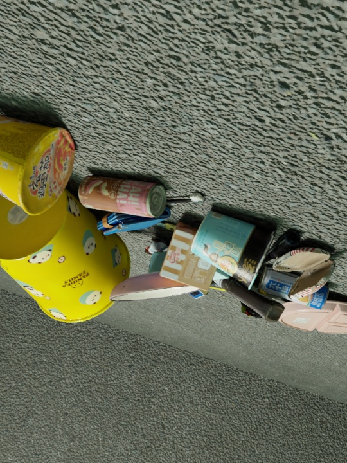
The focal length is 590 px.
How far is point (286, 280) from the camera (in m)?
1.171
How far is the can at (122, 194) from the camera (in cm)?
99.2
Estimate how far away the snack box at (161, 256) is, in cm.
124.6
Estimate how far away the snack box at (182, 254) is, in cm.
109.1
